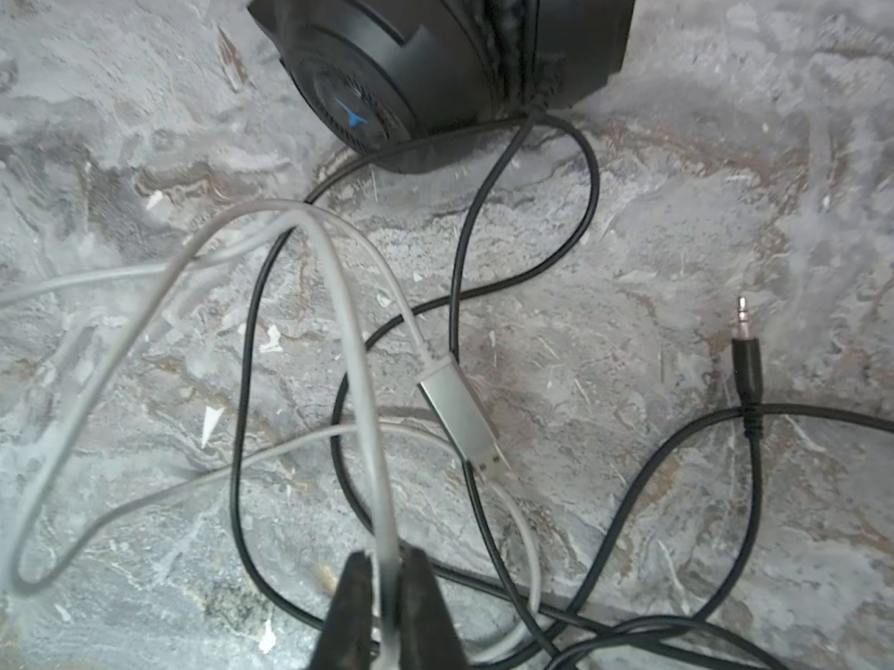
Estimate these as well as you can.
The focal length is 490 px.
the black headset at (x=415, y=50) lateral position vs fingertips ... right by 0.5 inches
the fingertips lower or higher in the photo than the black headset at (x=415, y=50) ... lower
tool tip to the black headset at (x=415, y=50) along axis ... 4.8 inches
